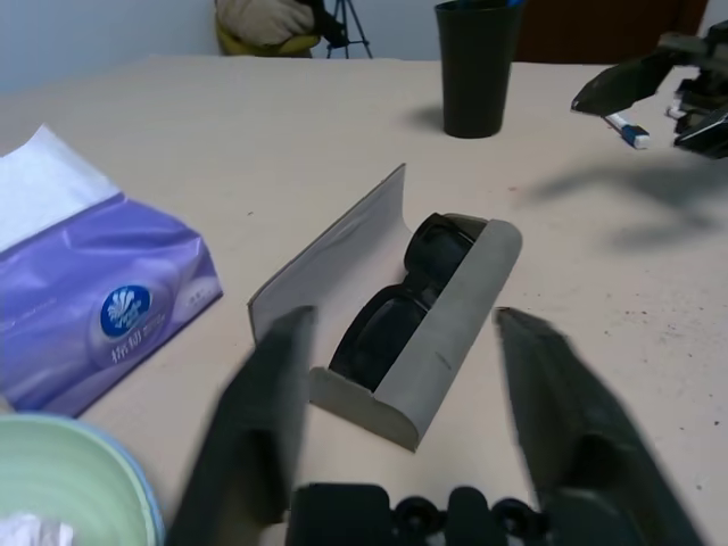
Query: Range to the surface at [454, 274]?
Result: 0.228 meters
Query: Depth of the surface at [145, 437] from the viewer?
Result: 0.197 meters
Query: checking depth order, the surface at [676, 306] or the surface at [477, 126] nearer the camera?
Result: The surface at [676, 306]
Query: Would you say the surface at [57, 465] sits under 0.3 meters away from the camera? (yes/no)
Result: Yes
Query: From the camera's point of view, is the surface at [408, 155] or the surface at [383, 239] farther away?
Result: The surface at [408, 155]
